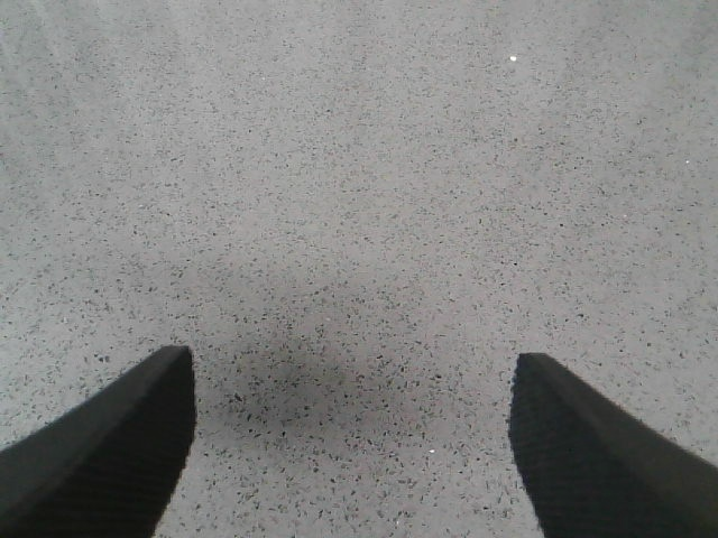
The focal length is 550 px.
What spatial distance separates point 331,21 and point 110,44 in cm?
19.9

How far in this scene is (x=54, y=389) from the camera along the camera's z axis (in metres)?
0.318

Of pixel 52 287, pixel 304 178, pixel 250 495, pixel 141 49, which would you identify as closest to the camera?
pixel 250 495

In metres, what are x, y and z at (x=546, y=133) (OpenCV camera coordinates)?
(0.156, -0.100, 0.452)

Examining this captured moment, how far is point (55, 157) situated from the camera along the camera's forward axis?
416mm

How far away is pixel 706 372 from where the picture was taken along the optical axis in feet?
1.123

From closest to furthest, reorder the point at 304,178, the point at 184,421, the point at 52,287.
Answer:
the point at 184,421 < the point at 52,287 < the point at 304,178

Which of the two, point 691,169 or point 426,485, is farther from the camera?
point 691,169

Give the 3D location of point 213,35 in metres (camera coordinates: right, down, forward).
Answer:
(-0.129, -0.201, 0.506)

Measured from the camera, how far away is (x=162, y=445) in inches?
4.04

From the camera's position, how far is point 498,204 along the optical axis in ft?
1.343

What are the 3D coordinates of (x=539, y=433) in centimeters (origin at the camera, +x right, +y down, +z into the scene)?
(3.6, 3.4, 10.8)

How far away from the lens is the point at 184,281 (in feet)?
1.183

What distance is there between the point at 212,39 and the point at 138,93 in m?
0.090

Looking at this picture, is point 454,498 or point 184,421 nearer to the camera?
point 184,421

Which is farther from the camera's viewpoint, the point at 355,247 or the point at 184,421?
the point at 355,247

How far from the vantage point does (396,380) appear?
32.9 centimetres

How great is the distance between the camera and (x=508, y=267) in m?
0.379

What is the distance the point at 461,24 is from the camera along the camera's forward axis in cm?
53.0

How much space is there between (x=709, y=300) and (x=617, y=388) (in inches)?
3.95

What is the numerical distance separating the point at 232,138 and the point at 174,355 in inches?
13.72

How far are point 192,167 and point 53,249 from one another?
0.361ft

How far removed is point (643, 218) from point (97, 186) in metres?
0.398
